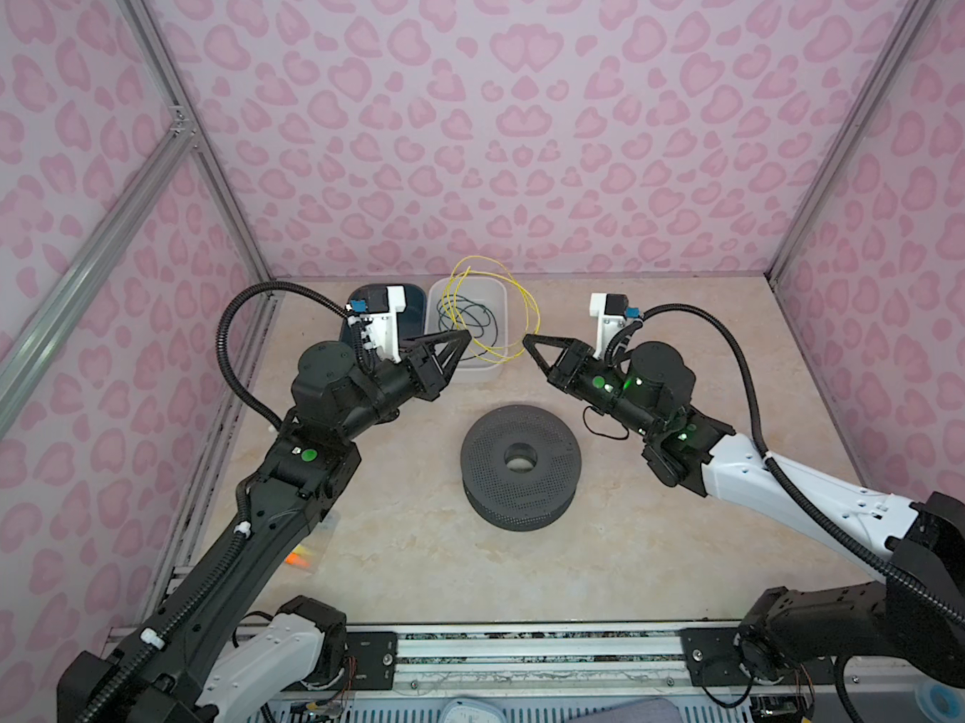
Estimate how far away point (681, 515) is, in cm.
88.2
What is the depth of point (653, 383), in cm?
57.3
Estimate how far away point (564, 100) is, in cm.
95.3
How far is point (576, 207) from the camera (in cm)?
112.8
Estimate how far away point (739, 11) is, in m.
0.845
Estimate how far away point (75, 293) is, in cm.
67.3
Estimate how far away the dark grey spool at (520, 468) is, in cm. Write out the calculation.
Physical span: about 20.1 cm
Endpoints: (459, 468), (582, 468)
Span in pixels = 582 - 459 = 123 px
Focal length: about 530 px
Depth = focal length * physical span / span in pixels = 530 * 20.1 / 123 = 86.6 cm
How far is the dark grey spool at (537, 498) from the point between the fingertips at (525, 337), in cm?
27.1
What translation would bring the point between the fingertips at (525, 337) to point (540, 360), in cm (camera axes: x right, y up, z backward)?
1.8, -2.9, 2.7
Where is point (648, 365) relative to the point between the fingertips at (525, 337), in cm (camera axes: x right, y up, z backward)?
12.5, -2.6, 15.7
